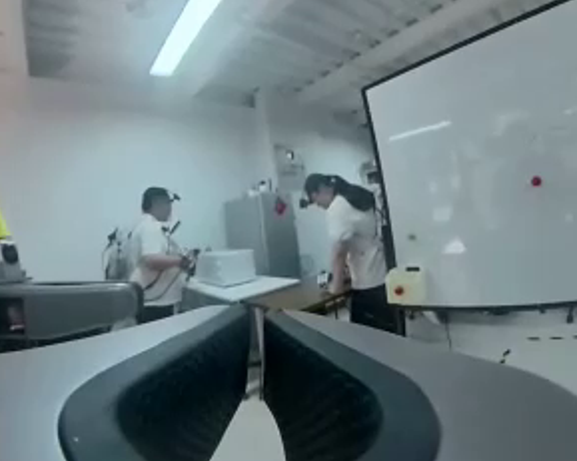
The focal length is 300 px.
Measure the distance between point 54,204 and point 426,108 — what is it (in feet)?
11.23

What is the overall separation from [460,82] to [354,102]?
4.62 meters

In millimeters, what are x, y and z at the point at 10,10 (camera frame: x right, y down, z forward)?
(-2293, -1670, 1445)

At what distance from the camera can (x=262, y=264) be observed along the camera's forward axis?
11.843ft

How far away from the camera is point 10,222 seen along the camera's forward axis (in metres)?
2.41

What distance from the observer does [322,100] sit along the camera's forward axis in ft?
16.50

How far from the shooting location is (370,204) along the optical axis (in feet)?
7.04

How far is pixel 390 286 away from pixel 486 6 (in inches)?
129.63

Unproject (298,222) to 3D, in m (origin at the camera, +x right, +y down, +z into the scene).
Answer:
(0.151, -0.114, 4.646)

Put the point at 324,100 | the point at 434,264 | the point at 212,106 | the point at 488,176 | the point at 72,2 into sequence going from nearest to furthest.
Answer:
the point at 488,176, the point at 434,264, the point at 72,2, the point at 212,106, the point at 324,100

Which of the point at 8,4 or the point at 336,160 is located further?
the point at 336,160

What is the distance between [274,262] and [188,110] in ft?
7.65

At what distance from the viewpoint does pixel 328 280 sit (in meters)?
2.41

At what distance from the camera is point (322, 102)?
5177 millimetres

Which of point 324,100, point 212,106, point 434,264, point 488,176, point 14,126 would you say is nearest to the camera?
point 488,176

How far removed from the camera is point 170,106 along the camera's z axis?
362.1 centimetres

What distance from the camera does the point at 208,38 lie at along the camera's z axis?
283.7 centimetres

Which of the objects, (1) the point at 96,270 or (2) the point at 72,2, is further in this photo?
(1) the point at 96,270

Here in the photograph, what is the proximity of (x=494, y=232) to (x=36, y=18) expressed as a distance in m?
3.76

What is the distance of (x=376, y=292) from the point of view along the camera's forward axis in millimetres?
2111

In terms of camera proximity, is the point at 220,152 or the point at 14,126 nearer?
the point at 14,126

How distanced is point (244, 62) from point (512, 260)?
3666mm

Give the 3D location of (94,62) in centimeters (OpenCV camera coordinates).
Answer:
(-232.3, -191.1, 280.9)
